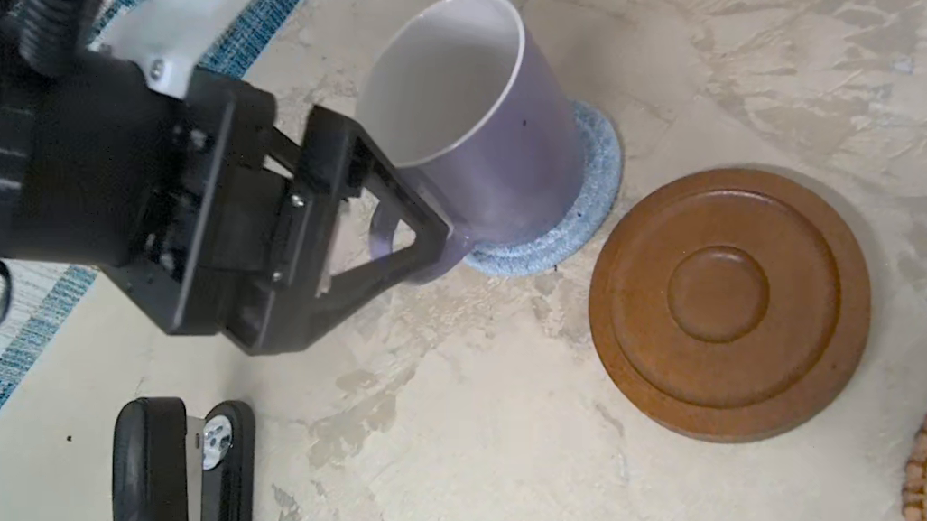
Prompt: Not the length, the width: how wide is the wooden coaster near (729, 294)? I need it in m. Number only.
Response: 0.107

